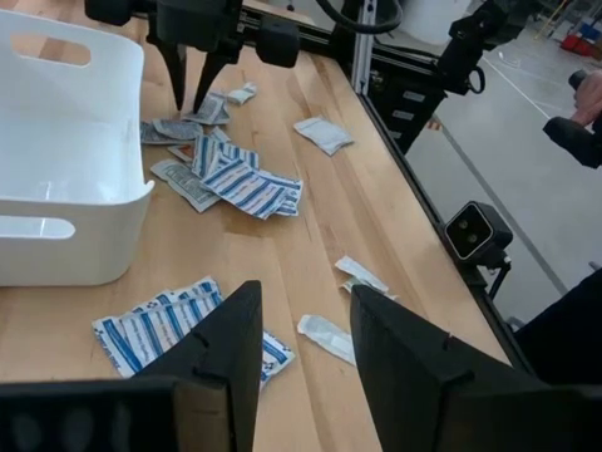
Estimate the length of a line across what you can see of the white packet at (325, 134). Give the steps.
Real size ≈ 5.7 cm
Edge pixels: (305, 119), (341, 146)
Apparent size = sqrt((341 - 305)^2 + (146 - 119)^2) = 45 px
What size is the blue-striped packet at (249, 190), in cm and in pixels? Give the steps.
Real size ≈ 6.2 cm
Edge pixels: (218, 170), (278, 208)
Apparent size = sqrt((278 - 218)^2 + (208 - 170)^2) = 71 px
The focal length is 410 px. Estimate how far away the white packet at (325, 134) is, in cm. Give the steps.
Distance from the camera = focal length * real size / apparent size = 410 * 5.7 / 45 = 51.9 cm
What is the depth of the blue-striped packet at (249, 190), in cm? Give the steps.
Distance from the camera = focal length * real size / apparent size = 410 * 6.2 / 71 = 35.8 cm
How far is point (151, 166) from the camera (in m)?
0.351
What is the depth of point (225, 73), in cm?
51.6
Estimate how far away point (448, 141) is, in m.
2.695
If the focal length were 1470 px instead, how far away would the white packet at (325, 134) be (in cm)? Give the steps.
Distance from the camera = focal length * real size / apparent size = 1470 * 5.7 / 45 = 186.2 cm
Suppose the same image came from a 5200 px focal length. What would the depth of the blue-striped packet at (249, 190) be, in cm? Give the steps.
Distance from the camera = focal length * real size / apparent size = 5200 * 6.2 / 71 = 454.1 cm
